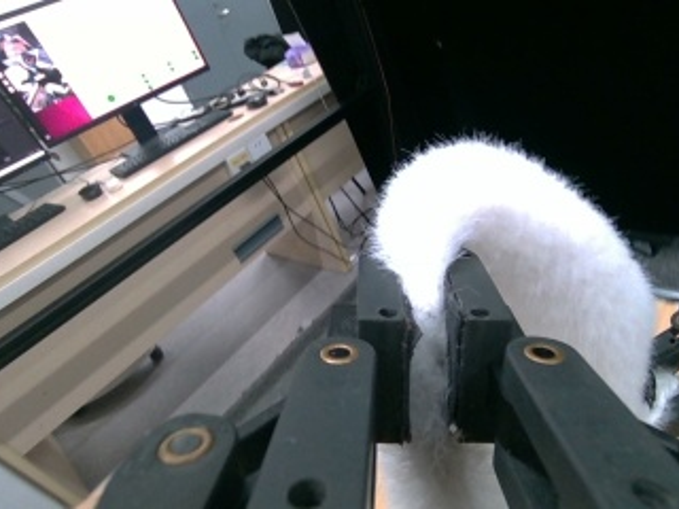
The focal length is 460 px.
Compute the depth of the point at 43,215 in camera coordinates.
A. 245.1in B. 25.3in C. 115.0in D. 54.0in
D
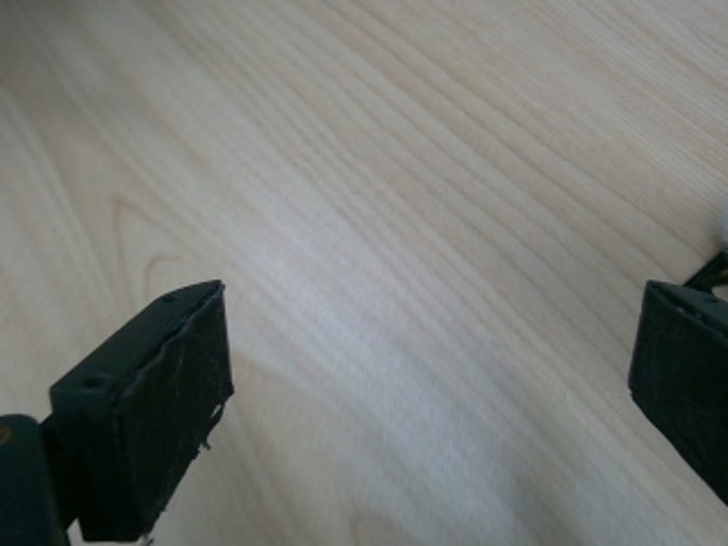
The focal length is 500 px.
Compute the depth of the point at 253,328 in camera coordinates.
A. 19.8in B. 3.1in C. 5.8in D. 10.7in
C
